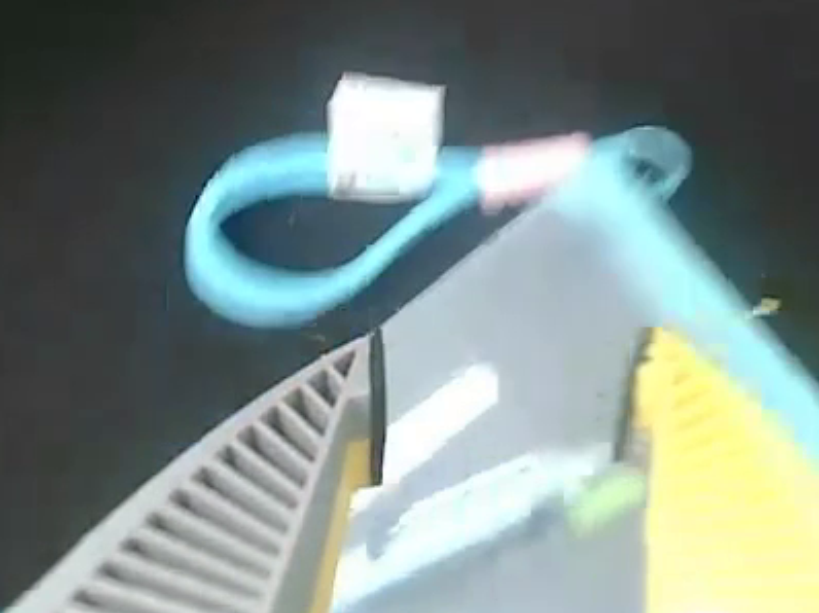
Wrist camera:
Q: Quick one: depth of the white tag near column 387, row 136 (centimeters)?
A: 30
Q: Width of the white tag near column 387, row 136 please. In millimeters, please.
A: 36
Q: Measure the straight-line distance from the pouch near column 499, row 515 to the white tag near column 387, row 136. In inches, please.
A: 5
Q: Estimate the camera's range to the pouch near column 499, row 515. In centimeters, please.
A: 26
